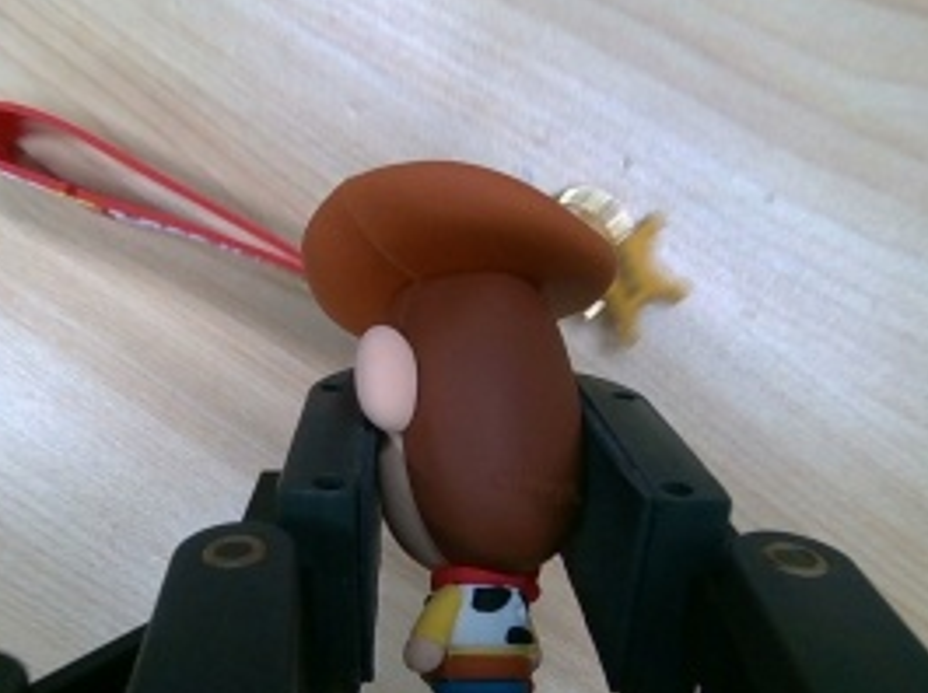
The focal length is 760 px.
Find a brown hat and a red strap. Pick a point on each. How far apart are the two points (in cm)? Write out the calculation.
Brown hat: at (418, 222), depth ≈ 9.1 cm
Red strap: at (15, 138), depth ≈ 16.8 cm
Gap in the image plane ≈ 9.6 cm
Depth gap = 16.8 - 9.1 = 7.7 cm
Straight-line distance = √(gap in the image plane² + depth gap²) = √(9.6² + 7.7²) = 12.3 cm
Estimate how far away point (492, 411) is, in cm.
8.7
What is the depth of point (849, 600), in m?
0.07
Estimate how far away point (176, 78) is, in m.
0.17
